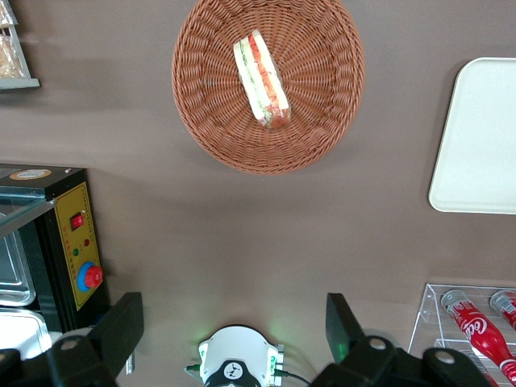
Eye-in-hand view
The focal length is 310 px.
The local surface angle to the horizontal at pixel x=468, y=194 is 1°.
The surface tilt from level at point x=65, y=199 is 89°.
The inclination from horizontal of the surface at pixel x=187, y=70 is 56°.
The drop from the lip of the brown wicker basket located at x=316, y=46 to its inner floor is 4.6 cm.
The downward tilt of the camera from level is 69°.
